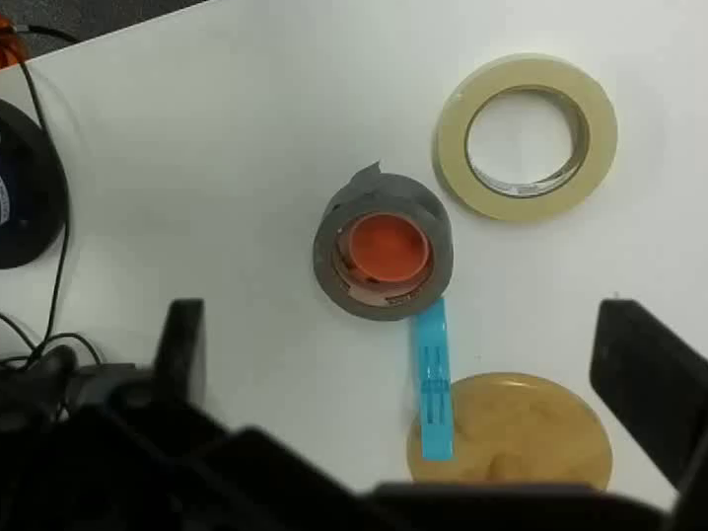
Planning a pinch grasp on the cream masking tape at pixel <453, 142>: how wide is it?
About 12.3 centimetres
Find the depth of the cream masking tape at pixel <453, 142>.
About 52.8 centimetres
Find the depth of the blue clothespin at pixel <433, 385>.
About 56.3 centimetres
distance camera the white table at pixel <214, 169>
About 58.9 centimetres
